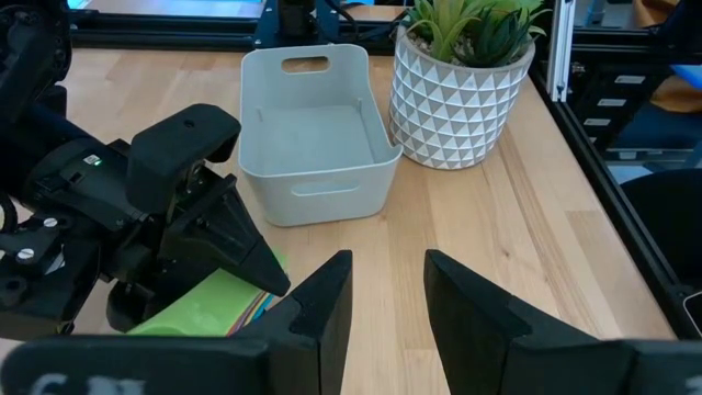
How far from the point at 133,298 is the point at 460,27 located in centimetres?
31.8

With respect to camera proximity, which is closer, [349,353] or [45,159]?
[45,159]

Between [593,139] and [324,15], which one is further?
[593,139]

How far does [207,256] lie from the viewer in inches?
7.94

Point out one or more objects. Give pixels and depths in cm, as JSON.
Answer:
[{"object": "basket", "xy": [318, 131], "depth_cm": 43.0}]

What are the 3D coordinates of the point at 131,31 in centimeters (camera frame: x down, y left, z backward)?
(-26.1, 34.2, -53.9)

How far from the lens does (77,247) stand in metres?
0.175

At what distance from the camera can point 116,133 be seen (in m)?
0.418

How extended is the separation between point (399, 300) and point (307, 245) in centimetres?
9.8

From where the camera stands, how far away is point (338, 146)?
1.359 feet

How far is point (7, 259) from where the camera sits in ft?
0.521

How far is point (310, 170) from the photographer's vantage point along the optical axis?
39.0 cm

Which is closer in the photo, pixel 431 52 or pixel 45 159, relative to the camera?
pixel 45 159

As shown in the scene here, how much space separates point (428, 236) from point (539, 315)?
0.929 ft

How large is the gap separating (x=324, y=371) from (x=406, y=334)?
240 millimetres

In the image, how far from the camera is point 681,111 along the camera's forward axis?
38.69 inches

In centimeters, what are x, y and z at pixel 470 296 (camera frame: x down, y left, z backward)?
(2.0, -2.4, -7.3)

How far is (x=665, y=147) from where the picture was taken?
967 millimetres
